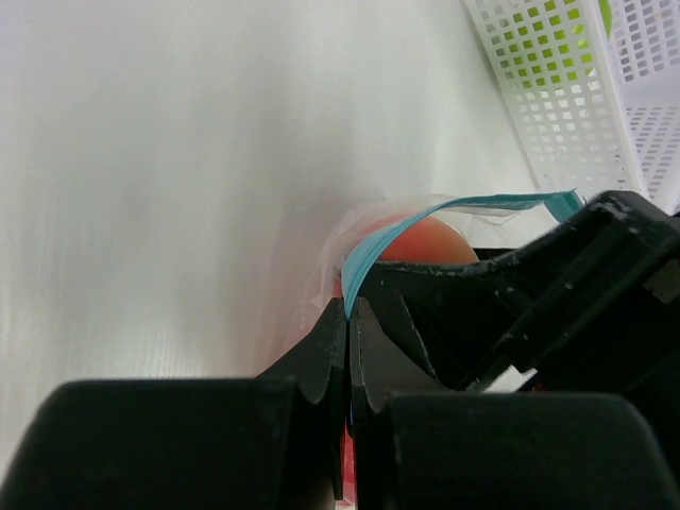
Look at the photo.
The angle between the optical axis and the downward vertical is 37°.
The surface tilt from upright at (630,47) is 15°.
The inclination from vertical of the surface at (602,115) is 22°.
